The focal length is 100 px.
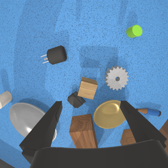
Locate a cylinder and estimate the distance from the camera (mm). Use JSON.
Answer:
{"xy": [134, 31], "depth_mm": 144}

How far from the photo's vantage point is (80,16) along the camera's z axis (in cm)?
16.5

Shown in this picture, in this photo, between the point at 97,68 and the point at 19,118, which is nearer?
the point at 97,68

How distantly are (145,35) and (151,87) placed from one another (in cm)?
12.9

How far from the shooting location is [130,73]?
20.1 cm

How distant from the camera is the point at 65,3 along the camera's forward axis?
154 millimetres

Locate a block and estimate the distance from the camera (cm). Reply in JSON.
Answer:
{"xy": [87, 88], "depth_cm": 18.1}

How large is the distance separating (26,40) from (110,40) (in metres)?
0.182

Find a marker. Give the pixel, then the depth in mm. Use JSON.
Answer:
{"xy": [149, 112], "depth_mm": 215}

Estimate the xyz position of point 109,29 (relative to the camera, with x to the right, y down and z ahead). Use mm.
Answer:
(51, -109, 173)

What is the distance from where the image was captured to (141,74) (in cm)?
20.1

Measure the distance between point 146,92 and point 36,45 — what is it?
0.283 meters

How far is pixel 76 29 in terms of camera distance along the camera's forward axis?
175 mm

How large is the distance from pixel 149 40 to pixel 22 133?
0.432 m

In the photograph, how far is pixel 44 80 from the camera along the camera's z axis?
21.1cm

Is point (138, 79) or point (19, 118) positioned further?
point (19, 118)

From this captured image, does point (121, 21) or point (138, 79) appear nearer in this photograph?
point (121, 21)

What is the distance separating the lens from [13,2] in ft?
0.469

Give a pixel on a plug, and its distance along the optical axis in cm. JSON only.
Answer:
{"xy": [75, 100], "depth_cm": 21.4}

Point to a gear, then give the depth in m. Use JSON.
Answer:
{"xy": [119, 80], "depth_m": 0.191}

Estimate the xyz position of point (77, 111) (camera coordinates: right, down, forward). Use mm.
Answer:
(-17, 67, 235)

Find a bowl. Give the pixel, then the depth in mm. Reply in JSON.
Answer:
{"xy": [109, 114], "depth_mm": 232}

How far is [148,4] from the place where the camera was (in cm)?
14.4
